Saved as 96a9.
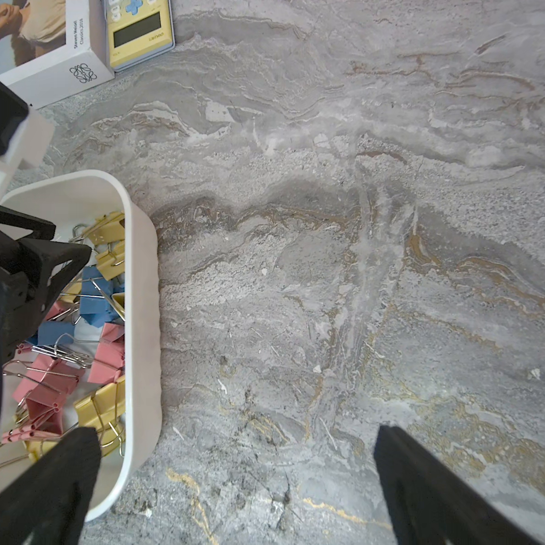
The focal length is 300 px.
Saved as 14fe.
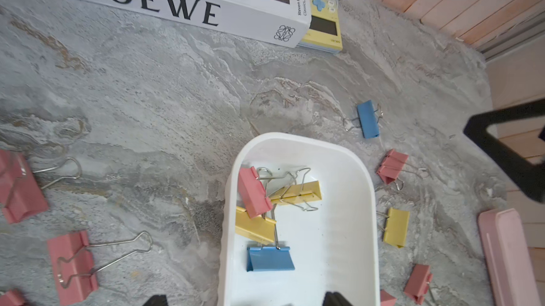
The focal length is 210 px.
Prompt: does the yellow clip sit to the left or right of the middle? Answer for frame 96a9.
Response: Left.

